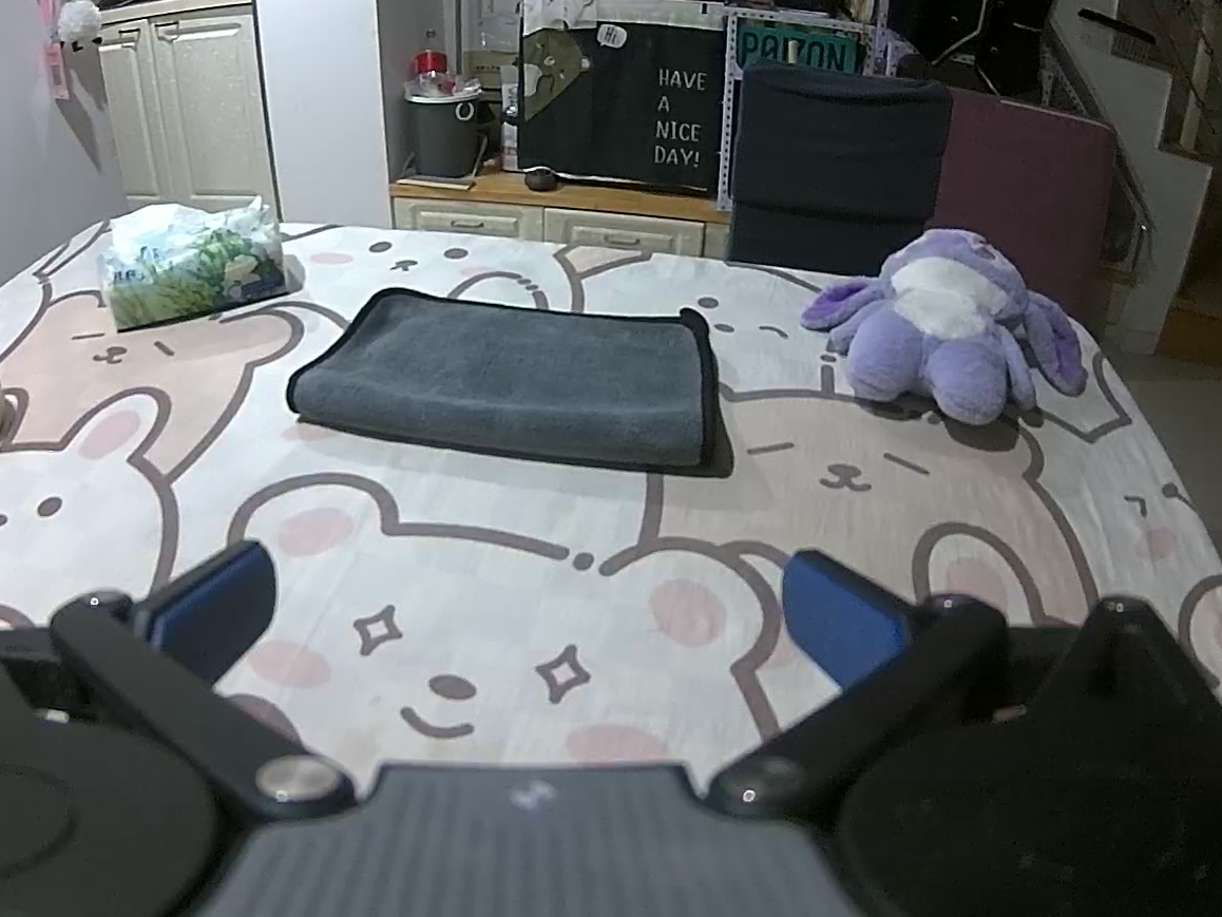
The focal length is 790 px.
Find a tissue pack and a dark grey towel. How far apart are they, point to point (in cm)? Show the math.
Tissue pack: at (169, 263), depth ≈ 66.5 cm
Dark grey towel: at (444, 373), depth ≈ 59.3 cm
Gap in the image plane ≈ 28.8 cm
Depth gap = 66.5 - 59.3 = 7.2 cm
Distance = sqrt(gap in the image plane^2 + depth gap^2) = sqrt(28.8^2 + 7.2^2) = 29.7 cm
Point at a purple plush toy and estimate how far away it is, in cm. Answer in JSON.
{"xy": [937, 329], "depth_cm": 54.3}
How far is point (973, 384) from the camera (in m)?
0.51
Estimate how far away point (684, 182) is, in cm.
229.1
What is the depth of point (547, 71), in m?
2.23
